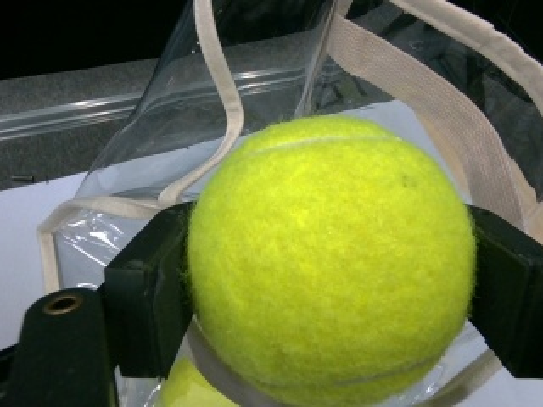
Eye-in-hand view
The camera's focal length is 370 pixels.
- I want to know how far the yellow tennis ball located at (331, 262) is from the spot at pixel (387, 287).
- Around 1.1 centimetres, point to point.
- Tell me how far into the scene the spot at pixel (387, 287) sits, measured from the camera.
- Its depth is about 6.5 centimetres.
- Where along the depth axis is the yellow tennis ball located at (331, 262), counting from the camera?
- About 6.5 centimetres from the camera.
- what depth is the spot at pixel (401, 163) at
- It's roughly 7.3 centimetres from the lens.
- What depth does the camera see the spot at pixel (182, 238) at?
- That's 8.5 centimetres.
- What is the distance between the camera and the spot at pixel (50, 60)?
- Close to 113.1 centimetres.
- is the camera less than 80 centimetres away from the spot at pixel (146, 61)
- no
